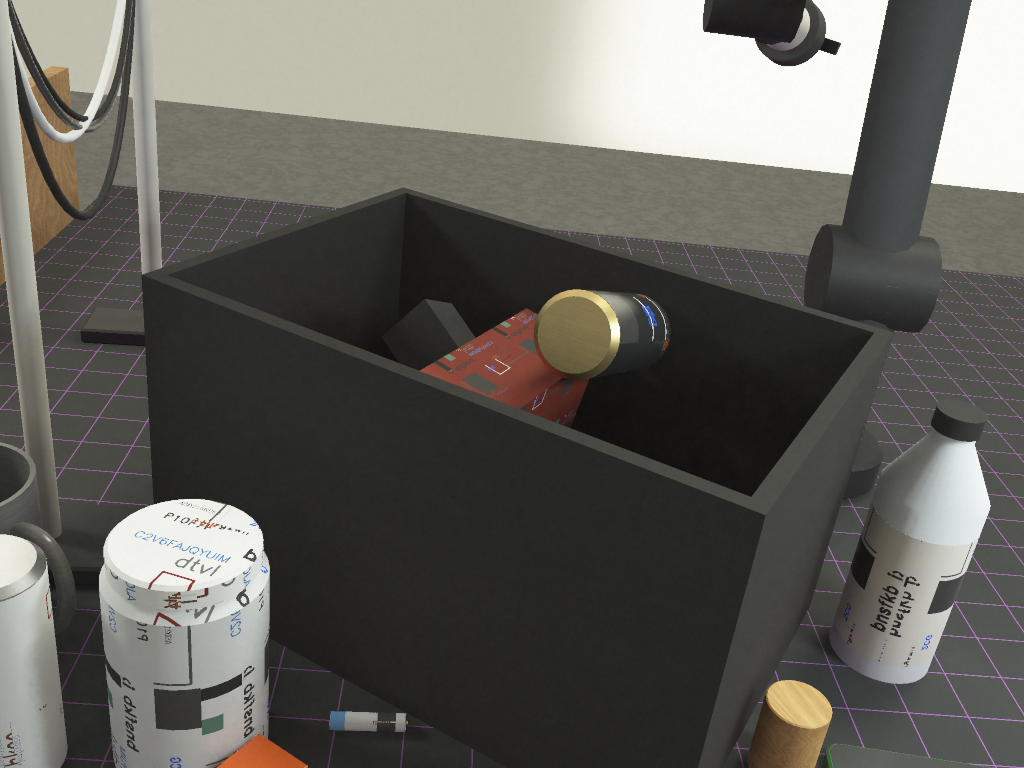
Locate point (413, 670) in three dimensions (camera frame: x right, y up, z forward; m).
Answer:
(-0.057, -0.166, 0.609)

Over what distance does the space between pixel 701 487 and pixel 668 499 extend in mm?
17

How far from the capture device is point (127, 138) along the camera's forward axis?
4313 millimetres

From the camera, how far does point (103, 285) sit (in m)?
1.120

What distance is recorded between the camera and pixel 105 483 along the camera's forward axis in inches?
31.45

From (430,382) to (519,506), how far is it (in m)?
0.077

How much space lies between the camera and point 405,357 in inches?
27.67

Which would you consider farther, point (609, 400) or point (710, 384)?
point (609, 400)

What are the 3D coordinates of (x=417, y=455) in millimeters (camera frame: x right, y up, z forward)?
(-49, -37, 548)

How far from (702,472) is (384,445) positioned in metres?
0.287

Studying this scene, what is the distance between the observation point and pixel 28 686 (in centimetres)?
51.5

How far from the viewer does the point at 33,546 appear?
0.515 metres

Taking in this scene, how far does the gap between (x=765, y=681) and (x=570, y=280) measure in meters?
0.303

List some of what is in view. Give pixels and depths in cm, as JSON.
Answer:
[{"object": "can", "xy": [600, 333], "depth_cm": 60.2}, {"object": "block", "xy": [427, 334], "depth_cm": 69.7}]

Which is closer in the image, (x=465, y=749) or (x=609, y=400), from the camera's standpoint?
(x=465, y=749)

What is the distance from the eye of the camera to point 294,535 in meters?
0.621

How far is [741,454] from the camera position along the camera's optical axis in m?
0.735
